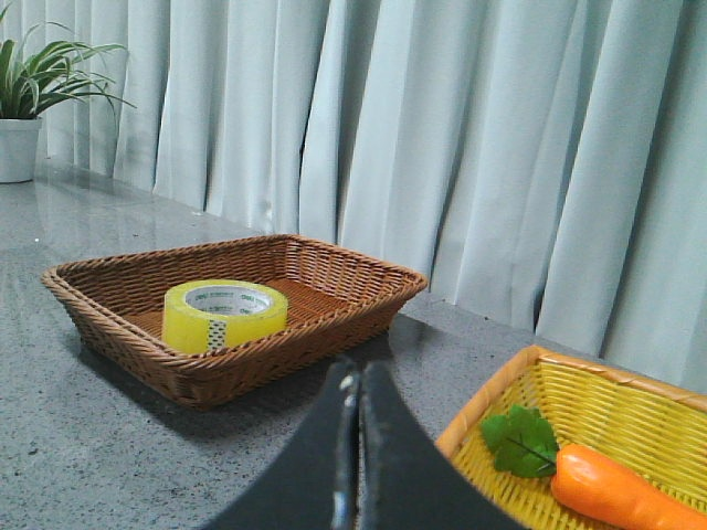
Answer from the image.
- So which is further, pixel (234, 502) or pixel (433, 173)? Reply in plain English.
- That's pixel (433, 173).
- From the camera, how far is pixel (34, 27)? Reply in plain English.
- 1327 millimetres or so.
- Which is closer: pixel (17, 240), pixel (598, 499)? Reply in plain English.
- Pixel (598, 499).
- Pixel (234, 502) and pixel (34, 27): distance? Reply in plain English.
- Close to 1587 millimetres.
- What's the z-distance of pixel (229, 144) from the camera? Reply in plain English.
- Close to 1006 millimetres.
- Please give distance of pixel (229, 144) from pixel (422, 387). Reply in plain English.
- It's about 664 millimetres.
- Judge whether pixel (422, 387) lies more than 1000 millimetres away from the camera. Return a boolean.
- False
